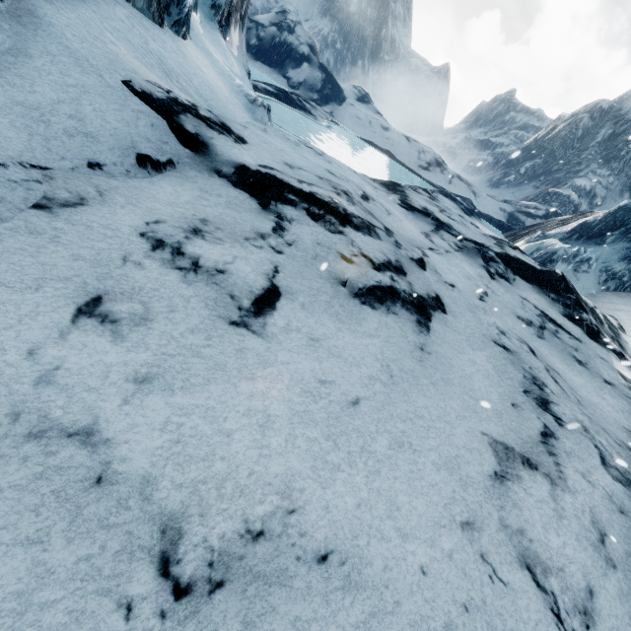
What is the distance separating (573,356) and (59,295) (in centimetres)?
1091

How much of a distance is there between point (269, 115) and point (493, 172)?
6418cm

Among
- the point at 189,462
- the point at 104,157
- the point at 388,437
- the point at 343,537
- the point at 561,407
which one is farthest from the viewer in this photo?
the point at 561,407

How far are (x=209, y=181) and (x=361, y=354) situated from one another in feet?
12.2

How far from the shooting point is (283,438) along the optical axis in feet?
8.16

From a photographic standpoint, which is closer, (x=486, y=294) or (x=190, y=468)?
(x=190, y=468)

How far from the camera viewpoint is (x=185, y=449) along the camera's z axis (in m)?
2.09

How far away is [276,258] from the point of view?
4.24m

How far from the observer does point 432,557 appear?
2375 mm

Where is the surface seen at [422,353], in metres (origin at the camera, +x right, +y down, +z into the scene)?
(1.58, 0.56, 4.66)

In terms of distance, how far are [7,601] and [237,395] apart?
1.50 m

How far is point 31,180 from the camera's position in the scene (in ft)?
10.2

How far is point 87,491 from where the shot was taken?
171 centimetres

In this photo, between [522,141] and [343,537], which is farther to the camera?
[522,141]

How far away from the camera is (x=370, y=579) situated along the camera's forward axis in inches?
81.5

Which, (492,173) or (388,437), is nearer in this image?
(388,437)

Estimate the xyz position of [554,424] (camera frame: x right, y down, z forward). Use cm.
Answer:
(365, 166, 481)

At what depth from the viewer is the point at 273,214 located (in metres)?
5.16

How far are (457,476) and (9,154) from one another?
5.46 m

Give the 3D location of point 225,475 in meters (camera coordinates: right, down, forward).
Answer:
(-0.60, 1.06, 2.08)

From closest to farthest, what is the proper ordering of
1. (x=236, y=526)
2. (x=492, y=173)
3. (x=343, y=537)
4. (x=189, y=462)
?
1. (x=236, y=526)
2. (x=189, y=462)
3. (x=343, y=537)
4. (x=492, y=173)

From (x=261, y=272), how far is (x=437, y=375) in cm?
280

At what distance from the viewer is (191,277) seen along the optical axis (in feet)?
10.5
